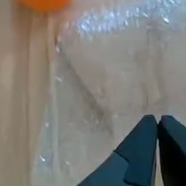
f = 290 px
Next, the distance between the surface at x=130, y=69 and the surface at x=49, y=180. Approximately 11.4 centimetres
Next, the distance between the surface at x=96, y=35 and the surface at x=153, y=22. Approximately 5.6 centimetres
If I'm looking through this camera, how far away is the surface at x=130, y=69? Approximately 25.6 centimetres
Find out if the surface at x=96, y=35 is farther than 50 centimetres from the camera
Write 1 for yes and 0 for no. 0
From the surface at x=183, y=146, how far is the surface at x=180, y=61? Approximately 19.6 centimetres
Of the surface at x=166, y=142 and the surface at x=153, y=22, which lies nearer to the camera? The surface at x=166, y=142
